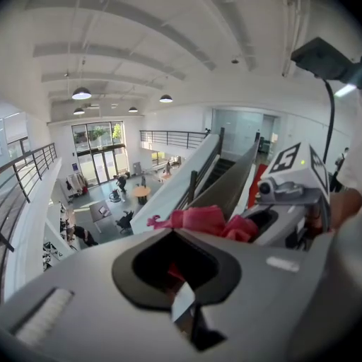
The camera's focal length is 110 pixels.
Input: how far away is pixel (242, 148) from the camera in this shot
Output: roughly 512.3 cm
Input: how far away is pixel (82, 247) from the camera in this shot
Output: roughly 254.1 cm
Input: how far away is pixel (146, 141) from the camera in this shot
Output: roughly 720.8 cm
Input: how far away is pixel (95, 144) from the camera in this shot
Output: roughly 528.1 cm
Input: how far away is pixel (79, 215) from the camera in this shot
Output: roughly 378.8 cm
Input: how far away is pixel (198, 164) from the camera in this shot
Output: roughly 328.1 cm
